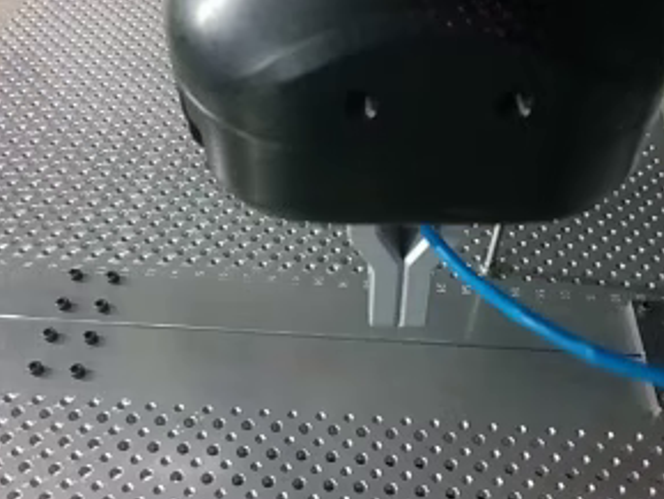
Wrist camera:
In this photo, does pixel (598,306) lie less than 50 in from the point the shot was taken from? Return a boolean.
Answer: True
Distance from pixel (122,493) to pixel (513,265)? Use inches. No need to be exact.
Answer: 14 in
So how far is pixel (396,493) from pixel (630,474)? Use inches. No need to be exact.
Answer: It comes to 6 in.
